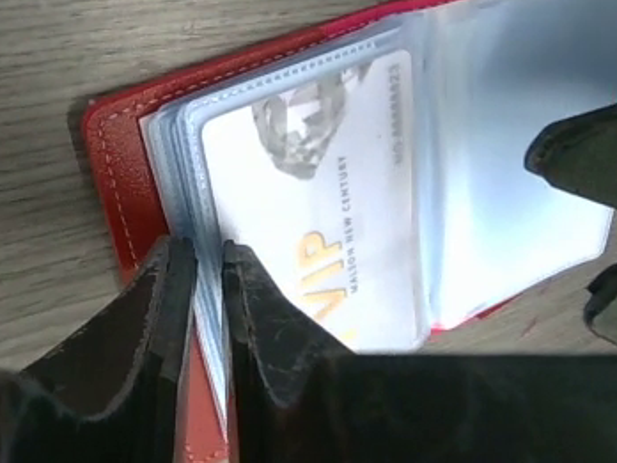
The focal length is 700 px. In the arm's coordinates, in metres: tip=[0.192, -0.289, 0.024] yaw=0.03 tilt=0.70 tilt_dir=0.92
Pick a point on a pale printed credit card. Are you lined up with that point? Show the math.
Pale printed credit card: pixel (307, 164)
Spot straight below the gripper: (181, 237)
Gap right in the image ≈ 0.027 m
Gap up in the image ≈ 0.017 m
Image right, in the arm's axes = (cos(yaw), sin(yaw)) = (cos(0.03), sin(0.03)) = (1.000, 0.030)
Image up, in the arm's axes = (-sin(yaw), cos(yaw)) = (-0.030, 1.000)
Move = gap right × image right + gap up × image up = 0.027 × (1.000, 0.030) + 0.017 × (-0.030, 1.000) = (0.026, 0.018) m
New position = tip + move = (0.192, -0.289) + (0.026, 0.018) = (0.218, -0.271) m
Length of the move = √(0.026² + 0.018²) = 0.032 m
Lined up (within 0.02 m)? 0.032 ≥ 0.02, so no
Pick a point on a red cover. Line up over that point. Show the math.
Red cover: pixel (124, 181)
Spot straight below the gripper: (181, 237)
Gap right in the image ≈ -0.013 m
Gap up in the image ≈ 0.017 m
Image right, in the arm's axes = (cos(yaw), sin(yaw)) = (cos(0.03), sin(0.03)) = (1.000, 0.030)
Image up, in the arm's axes = (-sin(yaw), cos(yaw)) = (-0.030, 1.000)
Move = gap right × image right + gap up × image up = -0.013 × (1.000, 0.030) + 0.017 × (-0.030, 1.000) = (-0.014, 0.017) m
New position = tip + move = (0.192, -0.289) + (-0.014, 0.017) = (0.178, -0.272) m
Length of the move = √((-0.014)² + 0.017²) = 0.022 m
Lined up already (within 0.02 m)? 0.022 ≥ 0.02, so no
